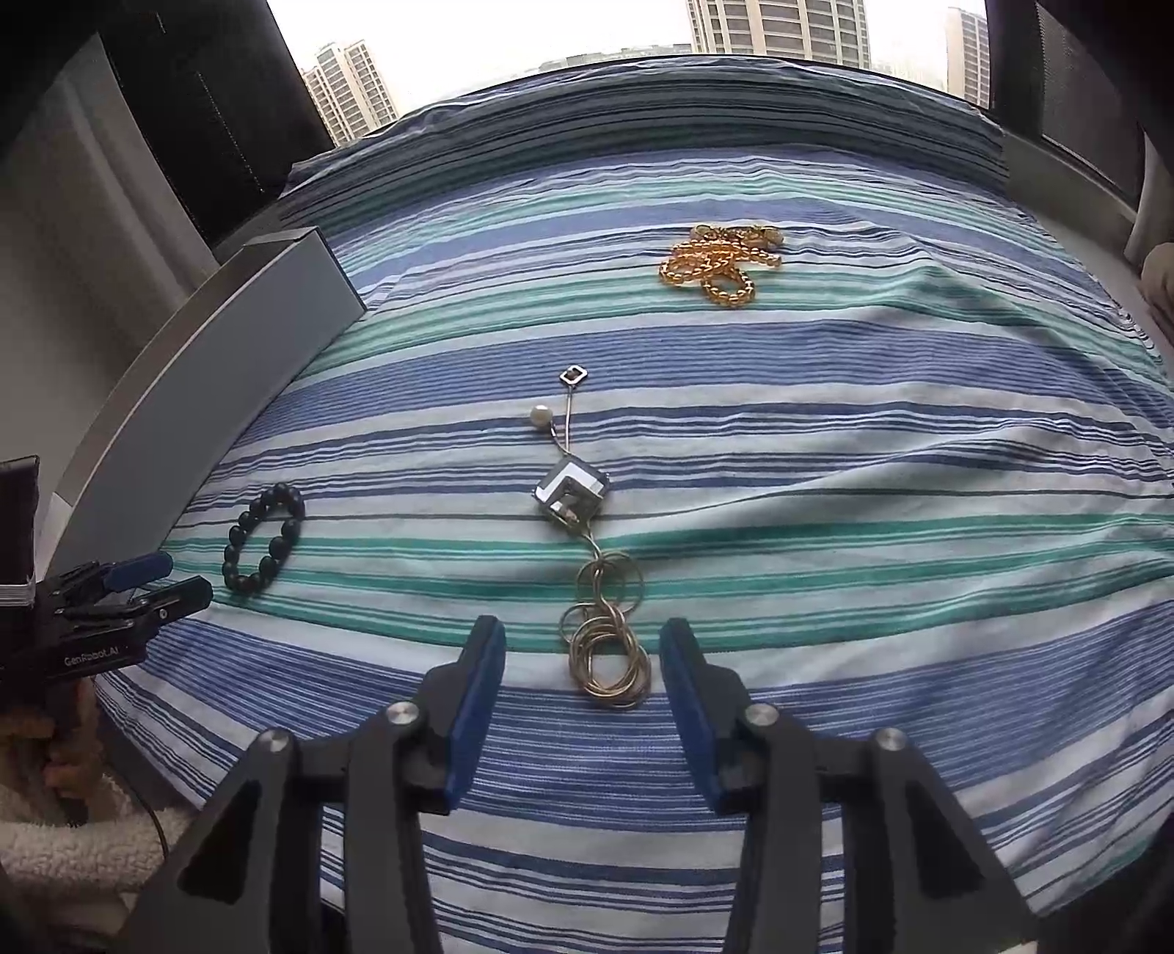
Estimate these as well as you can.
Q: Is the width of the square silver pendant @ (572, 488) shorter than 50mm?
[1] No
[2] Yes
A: [2] Yes
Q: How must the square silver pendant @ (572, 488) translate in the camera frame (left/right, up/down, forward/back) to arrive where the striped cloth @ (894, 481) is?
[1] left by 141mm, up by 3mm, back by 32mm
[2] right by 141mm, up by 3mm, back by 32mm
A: [2] right by 141mm, up by 3mm, back by 32mm
